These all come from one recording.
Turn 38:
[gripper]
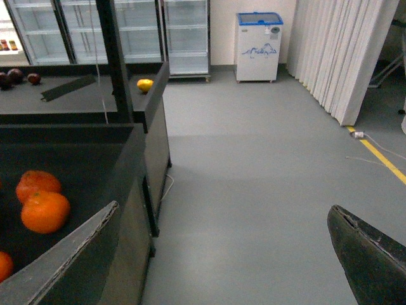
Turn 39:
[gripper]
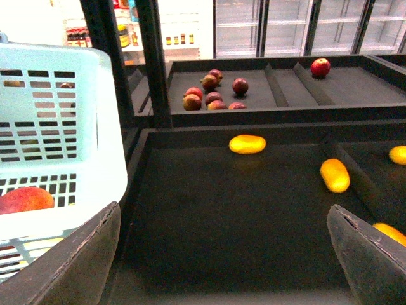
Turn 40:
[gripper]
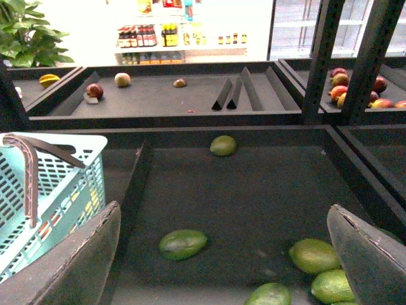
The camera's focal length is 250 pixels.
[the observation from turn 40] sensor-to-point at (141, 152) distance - 775 mm.
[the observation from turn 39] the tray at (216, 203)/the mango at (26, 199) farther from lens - The tray.
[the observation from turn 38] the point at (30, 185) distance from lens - 638 mm.
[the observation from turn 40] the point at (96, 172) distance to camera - 564 mm.
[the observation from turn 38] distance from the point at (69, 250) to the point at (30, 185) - 696 mm.
